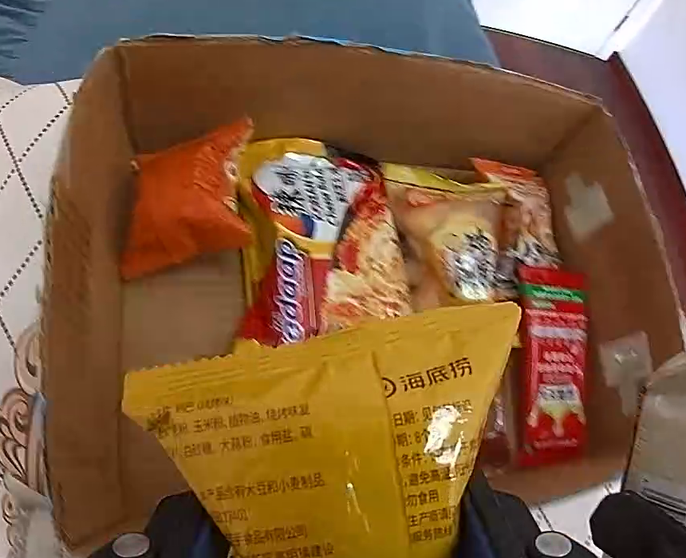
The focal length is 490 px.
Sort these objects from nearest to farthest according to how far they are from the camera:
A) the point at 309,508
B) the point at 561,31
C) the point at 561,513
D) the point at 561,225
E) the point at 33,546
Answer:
the point at 309,508 < the point at 33,546 < the point at 561,513 < the point at 561,225 < the point at 561,31

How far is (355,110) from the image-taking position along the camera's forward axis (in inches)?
11.50

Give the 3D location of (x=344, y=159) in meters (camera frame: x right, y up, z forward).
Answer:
(0.001, 0.081, 0.324)

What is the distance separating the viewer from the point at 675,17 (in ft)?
4.95

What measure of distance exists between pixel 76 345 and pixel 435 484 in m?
0.18

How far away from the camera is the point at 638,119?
182.9 centimetres

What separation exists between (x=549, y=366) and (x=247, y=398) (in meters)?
0.28

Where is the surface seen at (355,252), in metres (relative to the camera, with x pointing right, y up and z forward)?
(0.007, 0.016, 0.295)

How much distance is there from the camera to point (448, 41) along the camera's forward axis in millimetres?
1002

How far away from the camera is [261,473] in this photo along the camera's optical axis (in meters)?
0.09

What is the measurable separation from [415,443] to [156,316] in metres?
0.23

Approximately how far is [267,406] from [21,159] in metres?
0.32

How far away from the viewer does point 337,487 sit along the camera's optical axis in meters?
0.09

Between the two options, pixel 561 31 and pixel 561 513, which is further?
pixel 561 31

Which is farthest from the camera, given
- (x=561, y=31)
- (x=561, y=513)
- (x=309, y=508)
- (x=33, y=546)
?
(x=561, y=31)

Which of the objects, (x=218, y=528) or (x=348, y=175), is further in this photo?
(x=348, y=175)

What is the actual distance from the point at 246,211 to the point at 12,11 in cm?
104.5

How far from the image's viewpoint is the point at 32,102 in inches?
12.12

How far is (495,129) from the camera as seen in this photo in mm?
324

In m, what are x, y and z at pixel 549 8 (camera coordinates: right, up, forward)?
(0.859, 1.159, 1.704)

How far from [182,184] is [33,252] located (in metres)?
0.12

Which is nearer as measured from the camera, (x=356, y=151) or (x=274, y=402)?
(x=274, y=402)

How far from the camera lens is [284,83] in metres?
0.26
